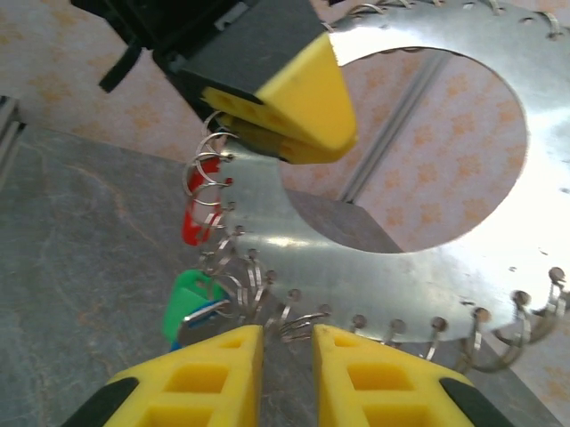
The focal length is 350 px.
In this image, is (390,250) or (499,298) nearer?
(499,298)

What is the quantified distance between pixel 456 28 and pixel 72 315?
33.9 centimetres

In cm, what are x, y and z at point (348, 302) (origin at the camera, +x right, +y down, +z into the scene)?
(1.9, 2.9, 11.0)

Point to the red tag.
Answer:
(193, 225)

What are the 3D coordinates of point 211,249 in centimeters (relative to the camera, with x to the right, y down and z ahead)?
(-3.1, 1.5, 13.8)

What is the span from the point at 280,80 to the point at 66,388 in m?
0.267

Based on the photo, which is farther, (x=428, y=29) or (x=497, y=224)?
(x=428, y=29)

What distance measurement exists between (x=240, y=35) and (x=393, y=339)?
120 millimetres

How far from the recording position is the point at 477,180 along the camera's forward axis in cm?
68.1

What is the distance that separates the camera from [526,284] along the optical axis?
9.6 cm

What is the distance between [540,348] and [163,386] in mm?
668

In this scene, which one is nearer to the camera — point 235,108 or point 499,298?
point 499,298

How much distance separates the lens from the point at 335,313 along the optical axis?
0.110 m

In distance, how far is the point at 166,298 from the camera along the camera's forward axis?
359 millimetres

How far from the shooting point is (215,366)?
0.231 ft

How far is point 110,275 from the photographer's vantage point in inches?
13.78

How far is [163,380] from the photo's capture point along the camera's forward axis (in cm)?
6.4

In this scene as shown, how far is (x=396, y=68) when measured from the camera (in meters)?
0.775
